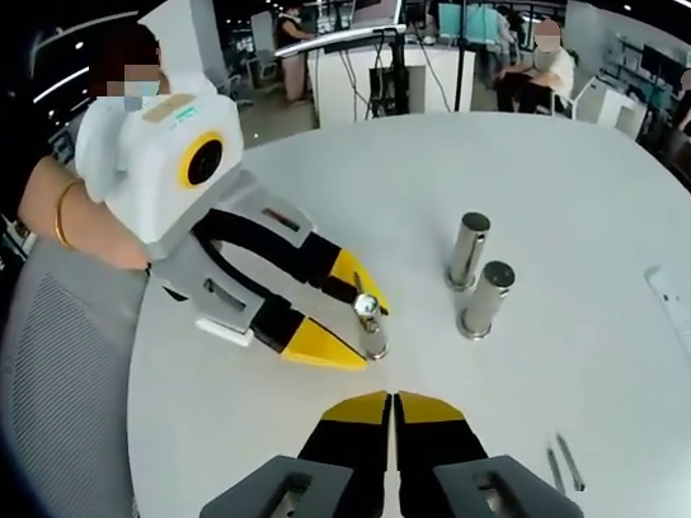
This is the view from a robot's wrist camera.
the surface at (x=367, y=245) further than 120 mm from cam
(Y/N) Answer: Y
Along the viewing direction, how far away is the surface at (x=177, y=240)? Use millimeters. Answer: 121 mm
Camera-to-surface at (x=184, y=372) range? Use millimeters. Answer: 188 mm
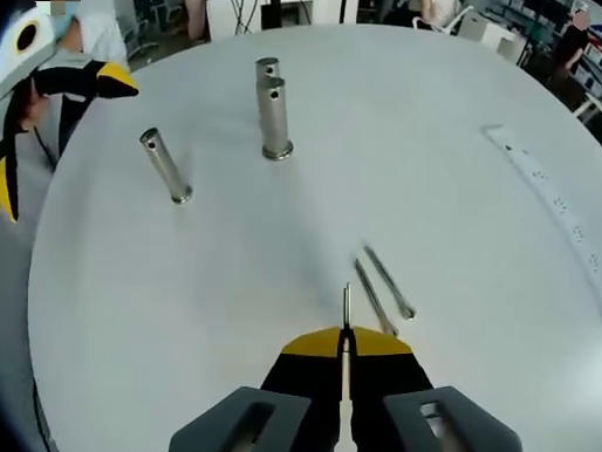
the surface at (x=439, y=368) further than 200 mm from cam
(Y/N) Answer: N
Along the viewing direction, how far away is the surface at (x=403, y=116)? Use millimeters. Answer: 231 mm
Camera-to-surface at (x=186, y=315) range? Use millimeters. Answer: 136 mm
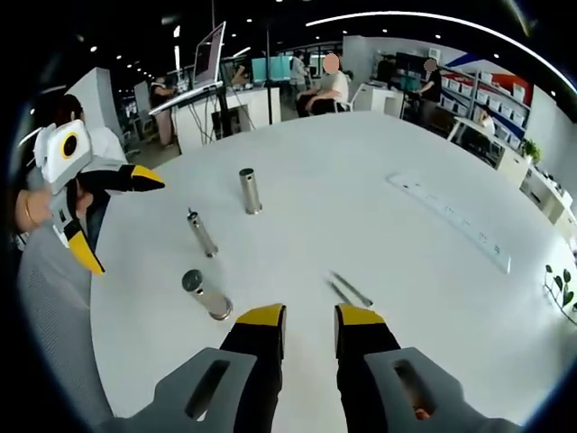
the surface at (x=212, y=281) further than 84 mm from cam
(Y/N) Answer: Y
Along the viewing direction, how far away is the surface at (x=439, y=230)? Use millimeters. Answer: 239 mm
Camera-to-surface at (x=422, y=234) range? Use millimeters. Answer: 234 mm
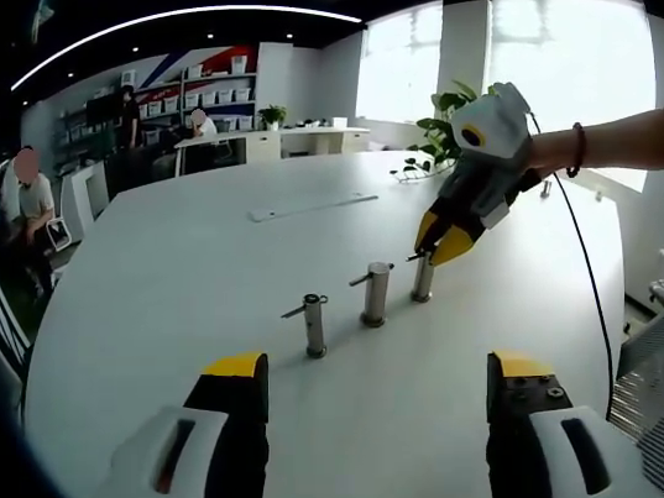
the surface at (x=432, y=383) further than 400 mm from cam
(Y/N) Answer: N
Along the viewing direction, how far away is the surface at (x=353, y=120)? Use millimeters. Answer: 4352 mm
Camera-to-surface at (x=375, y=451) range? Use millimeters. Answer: 141 mm
